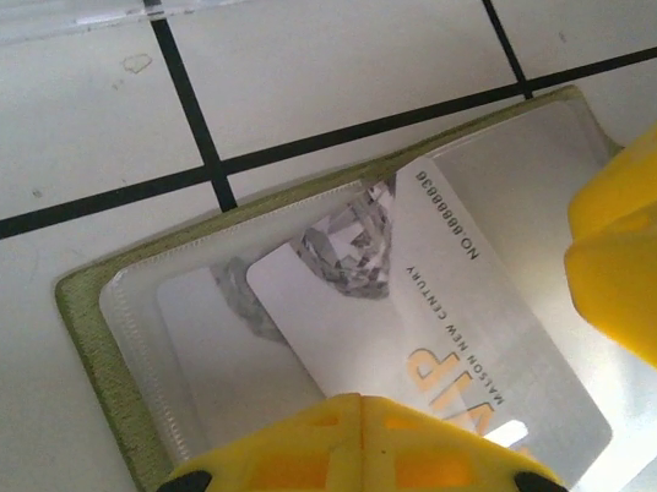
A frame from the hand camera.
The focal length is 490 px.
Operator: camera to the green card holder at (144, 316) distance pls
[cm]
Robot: 10.4
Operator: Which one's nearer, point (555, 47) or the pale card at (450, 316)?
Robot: pale card at (450, 316)
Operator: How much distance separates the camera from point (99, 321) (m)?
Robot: 0.101
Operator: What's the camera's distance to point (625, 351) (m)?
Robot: 0.132
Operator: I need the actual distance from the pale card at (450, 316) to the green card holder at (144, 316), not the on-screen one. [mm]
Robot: 68
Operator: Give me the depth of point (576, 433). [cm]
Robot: 11.3
